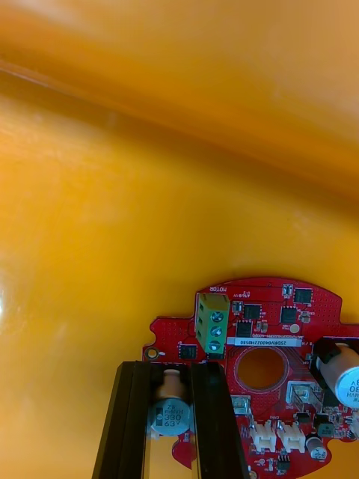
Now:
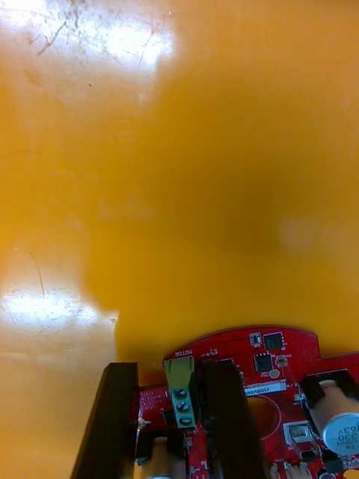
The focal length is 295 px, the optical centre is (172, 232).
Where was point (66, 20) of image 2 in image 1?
out of view
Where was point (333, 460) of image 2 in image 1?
on the gripper
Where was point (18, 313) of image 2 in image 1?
out of view
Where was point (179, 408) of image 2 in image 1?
moved
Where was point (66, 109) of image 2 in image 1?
out of view
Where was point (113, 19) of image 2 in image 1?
out of view
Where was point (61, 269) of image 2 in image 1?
out of view
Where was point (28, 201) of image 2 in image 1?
out of view
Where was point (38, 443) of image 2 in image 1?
out of view
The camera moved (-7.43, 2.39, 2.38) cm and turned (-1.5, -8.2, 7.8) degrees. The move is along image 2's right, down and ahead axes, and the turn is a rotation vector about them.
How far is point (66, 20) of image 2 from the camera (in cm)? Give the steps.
In image 1: out of view, so can't triangulate
Depth ≈ 6.8 cm
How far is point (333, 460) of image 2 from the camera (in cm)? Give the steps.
In image 1: it moves with the camera, so can't triangulate
Depth ≈ 10.5 cm
